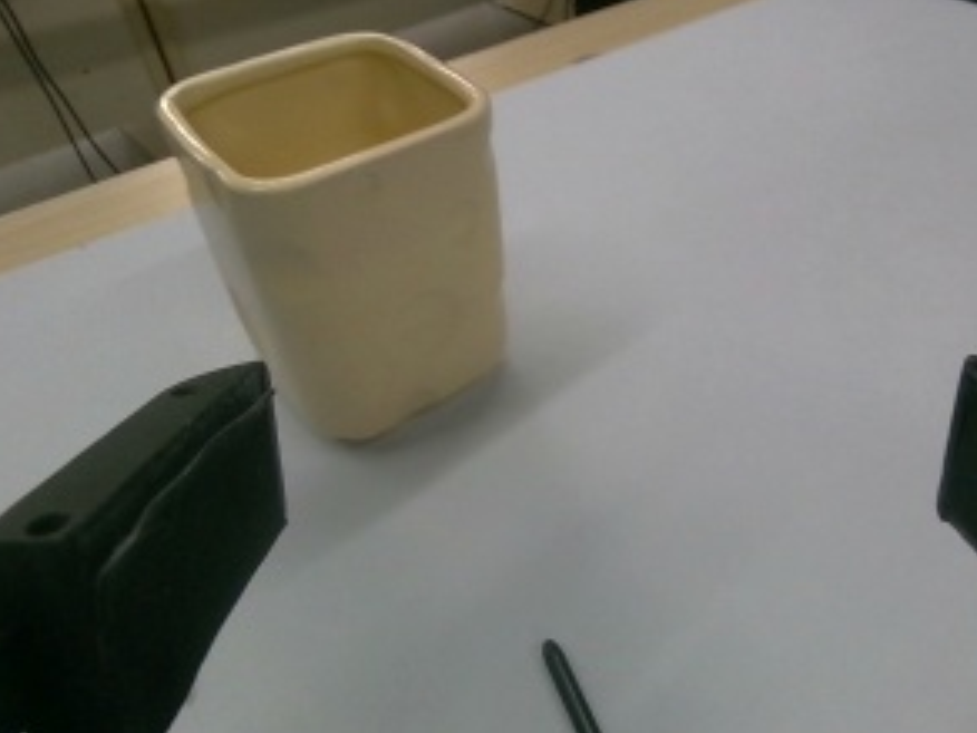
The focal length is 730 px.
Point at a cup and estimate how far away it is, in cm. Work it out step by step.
Pixel: (329, 135)
Edge pixels: (300, 47), (433, 402)
Size in pixels = sqrt((433 - 300)^2 + (402 - 47)^2) = 379 px
Actual size ≈ 12.7 cm
Depth = focal length * actual size / size in pixels = 730 * 12.7 / 379 = 24.5 cm
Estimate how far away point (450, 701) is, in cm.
19.6
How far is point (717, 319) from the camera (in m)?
0.301
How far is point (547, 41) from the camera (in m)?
0.554
